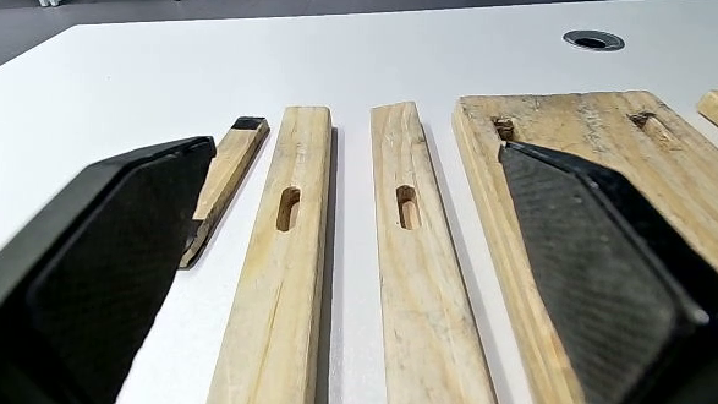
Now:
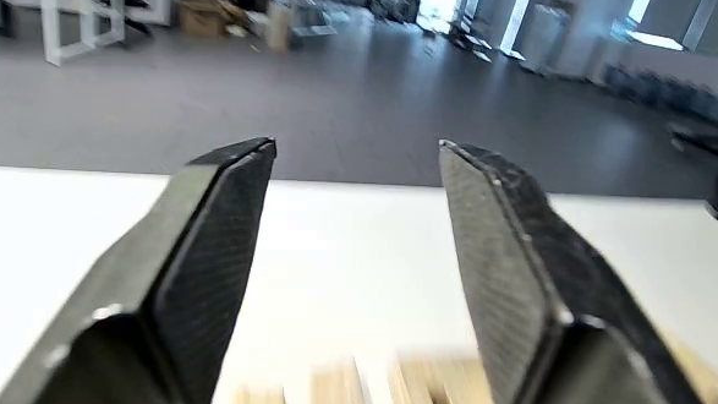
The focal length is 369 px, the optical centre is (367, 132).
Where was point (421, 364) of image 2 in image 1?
[485, 102]
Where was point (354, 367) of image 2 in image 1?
[411, 106]
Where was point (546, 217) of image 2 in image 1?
on the gripper
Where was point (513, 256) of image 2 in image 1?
on the gripper
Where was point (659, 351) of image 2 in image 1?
on the gripper
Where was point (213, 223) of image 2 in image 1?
on the gripper
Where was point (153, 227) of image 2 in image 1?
on the gripper
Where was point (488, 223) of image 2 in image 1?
on the gripper
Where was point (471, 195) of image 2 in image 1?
on the gripper
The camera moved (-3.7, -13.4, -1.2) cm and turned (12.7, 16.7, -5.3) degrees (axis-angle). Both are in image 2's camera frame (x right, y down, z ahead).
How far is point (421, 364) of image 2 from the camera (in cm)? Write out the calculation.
Match in image 1: (485, 102)
Lens distortion: small
Corrected for the turn = (485, 102) rotated by (-12.7, -16.7, 5.3) degrees = (372, 190)
Parallax in y = 190 − 364 = -174 px
Pixels from centre = 190 − 132 = 58 px
Depth = (focal length × move down − pixels from centre × move ahead) / parallax = (369 × (-13.4) − 58 × (-1.2)) / (-174) = (-4944.6 − (-69.6)) / (-174) = -4875 / (-174) = 28.0 cm
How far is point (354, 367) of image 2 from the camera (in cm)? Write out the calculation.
Match in image 1: (411, 106)
Lens distortion: small
Corrected for the turn = (411, 106) rotated by (-12.7, -16.7, 5.3) degrees = (301, 188)
Parallax in y = 188 − 367 = -179 px
Pixels from centre = 188 − 132 = 56 px
Depth = (focal length × move down − pixels from centre × move ahead) / parallax = (369 × (-13.4) − 56 × (-1.2)) / (-179) = (-4944.6 − (-67.2)) / (-179) = -4877.4 / (-179) = 27.2 cm
